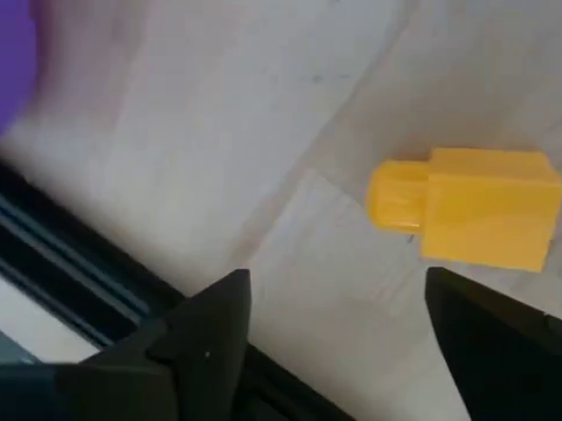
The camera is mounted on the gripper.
distance camera the spot at column 385, row 26 0.132 meters
Camera distance of the spot at column 73, row 248? 0.241 meters
What's the depth of the small yellow-orange brick at column 467, row 208 in this frame? 0.117 meters
Would the spot at column 34, row 269 be farther from the viewpoint than the spot at column 530, row 230? yes
Which is nearer to the camera, would you say: the spot at column 55, row 76 or the spot at column 392, row 26? the spot at column 392, row 26
Give the 3D distance separating the spot at column 73, row 248 and the small yellow-orange brick at column 467, row 208. 0.227 meters
What's the camera's distance to the spot at column 82, row 322? 0.267 meters
